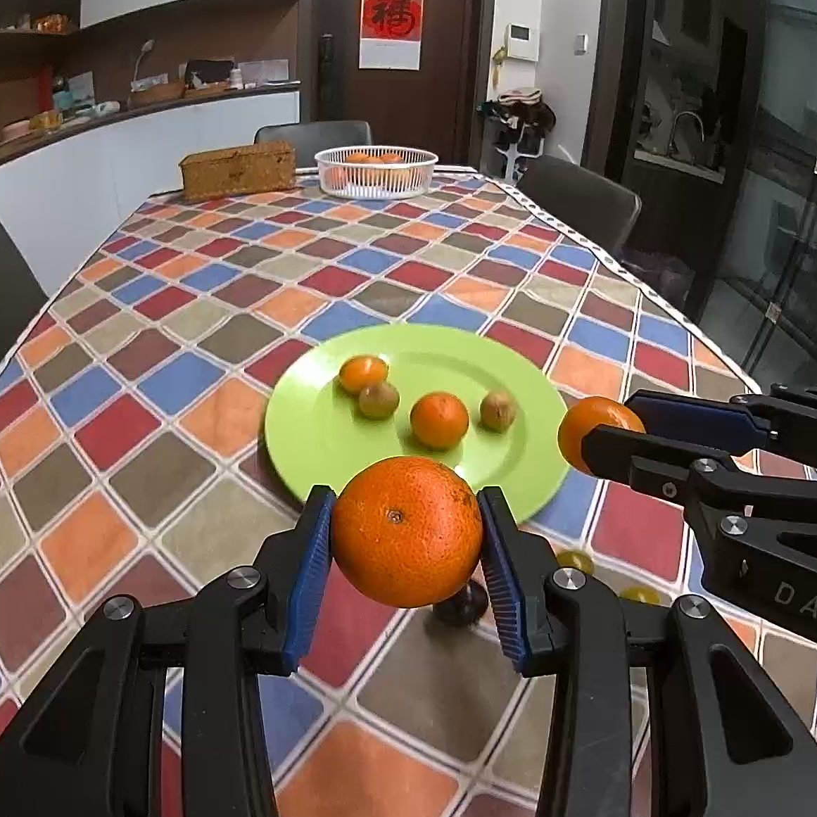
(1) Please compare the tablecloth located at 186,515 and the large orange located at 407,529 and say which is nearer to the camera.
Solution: large orange
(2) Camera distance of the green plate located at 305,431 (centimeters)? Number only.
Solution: 29.3
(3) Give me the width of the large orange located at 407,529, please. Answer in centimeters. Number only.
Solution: 3.7
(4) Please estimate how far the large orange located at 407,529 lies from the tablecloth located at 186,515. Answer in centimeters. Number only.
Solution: 21.4
